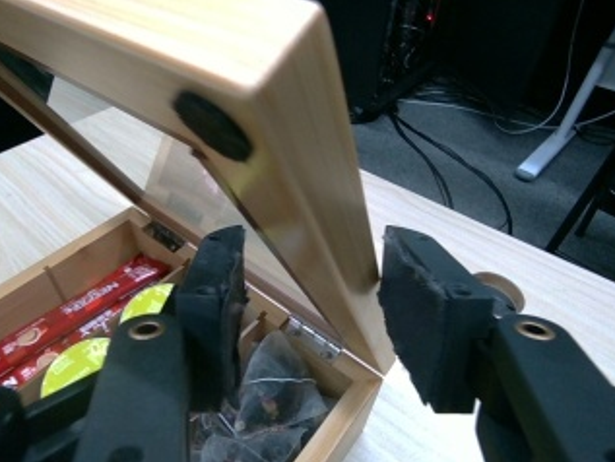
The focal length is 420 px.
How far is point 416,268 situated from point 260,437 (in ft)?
0.560

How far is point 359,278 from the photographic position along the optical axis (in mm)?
99

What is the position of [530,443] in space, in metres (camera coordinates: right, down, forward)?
(0.029, 0.028, 0.057)

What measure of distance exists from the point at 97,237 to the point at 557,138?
185.6cm

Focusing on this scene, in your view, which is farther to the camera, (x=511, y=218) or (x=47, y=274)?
(x=511, y=218)

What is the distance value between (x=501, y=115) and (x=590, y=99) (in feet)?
1.030

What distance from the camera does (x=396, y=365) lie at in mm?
327

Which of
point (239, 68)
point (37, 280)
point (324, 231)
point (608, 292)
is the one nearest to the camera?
point (239, 68)

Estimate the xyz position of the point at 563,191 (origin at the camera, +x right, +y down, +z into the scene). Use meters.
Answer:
(0.897, -0.140, 1.547)

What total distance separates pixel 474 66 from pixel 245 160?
1939mm

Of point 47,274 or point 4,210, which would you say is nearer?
point 47,274

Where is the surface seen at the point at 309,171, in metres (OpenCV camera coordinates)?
(0.000, -0.009, 0.062)

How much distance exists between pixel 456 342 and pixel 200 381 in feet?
0.150

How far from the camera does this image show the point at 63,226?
0.409m

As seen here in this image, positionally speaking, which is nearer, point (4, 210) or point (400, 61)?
point (4, 210)

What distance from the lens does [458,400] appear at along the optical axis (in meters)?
0.080

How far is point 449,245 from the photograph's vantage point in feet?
1.403

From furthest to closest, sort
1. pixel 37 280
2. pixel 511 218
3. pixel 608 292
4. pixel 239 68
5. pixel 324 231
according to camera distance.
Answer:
pixel 511 218
pixel 608 292
pixel 37 280
pixel 324 231
pixel 239 68

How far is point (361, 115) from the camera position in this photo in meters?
1.798

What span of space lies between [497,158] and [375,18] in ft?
2.308

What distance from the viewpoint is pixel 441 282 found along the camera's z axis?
0.078 meters

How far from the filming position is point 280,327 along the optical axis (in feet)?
0.848

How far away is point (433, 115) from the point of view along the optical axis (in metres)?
1.894
